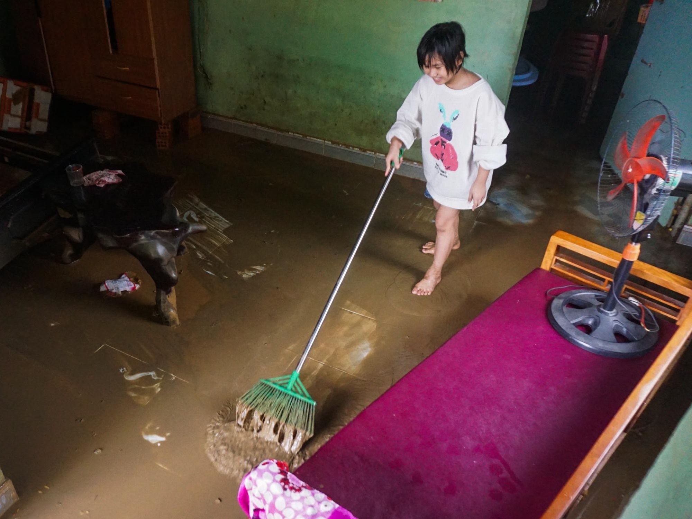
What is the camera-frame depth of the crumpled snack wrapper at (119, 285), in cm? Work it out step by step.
Edge pixels: (101, 292), (138, 277)
True size parallel to the image plane ≈ 19.8 cm
Size in the image = √((138 - 101)² + (292 - 277)²) = 40 px
Focal length ≈ 520 px
Depth = focal length × true size / size in the image = 520 × 19.8 / 40 = 257.4 cm
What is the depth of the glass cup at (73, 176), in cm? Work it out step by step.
Edge pixels: (74, 163), (74, 187)
True size parallel to the image plane ≈ 10.0 cm
Size in the image = 187 - 163 = 24 px
Depth = focal length × true size / size in the image = 520 × 10.0 / 24 = 216.7 cm
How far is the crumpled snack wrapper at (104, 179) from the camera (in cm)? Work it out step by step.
Edge pixels: (83, 182), (124, 173)
True size parallel to the image plane ≈ 19.1 cm
Size in the image = √((124 - 83)² + (182 - 173)²) = 42 px
Depth = focal length × true size / size in the image = 520 × 19.1 / 42 = 236.5 cm
